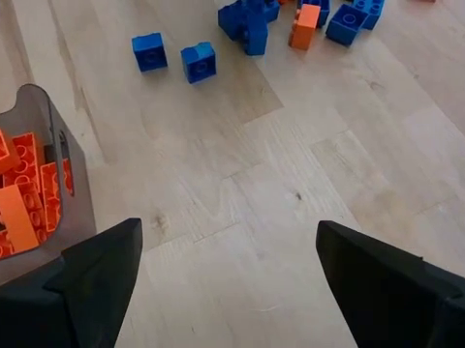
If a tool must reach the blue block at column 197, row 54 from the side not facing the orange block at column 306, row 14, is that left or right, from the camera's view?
Left.
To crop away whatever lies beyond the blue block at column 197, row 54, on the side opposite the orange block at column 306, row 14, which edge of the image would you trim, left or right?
Left.
